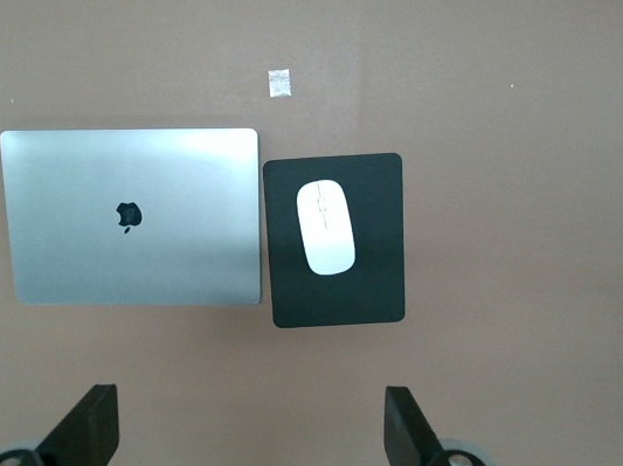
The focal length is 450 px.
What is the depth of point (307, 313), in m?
0.560
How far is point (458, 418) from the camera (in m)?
0.585
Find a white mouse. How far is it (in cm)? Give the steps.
Position in the image: (322, 203)
Edge pixels: (316, 181), (335, 273)
Size in the image = √((335 − 316)² + (273 − 181)²) = 94 px
Physical size ≈ 11.4 cm
Depth = focal length × physical size ÷ size in the image = 450 × 11.4 ÷ 94 = 54.6 cm
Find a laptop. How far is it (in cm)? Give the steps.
Position in the image: (125, 215)
Edge pixels: (7, 219), (258, 215)
Size in the image = √((258 − 7)² + (219 − 215)²) = 251 px
Physical size ≈ 30.1 cm
Depth = focal length × physical size ÷ size in the image = 450 × 30.1 ÷ 251 = 54.0 cm
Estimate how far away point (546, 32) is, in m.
0.492
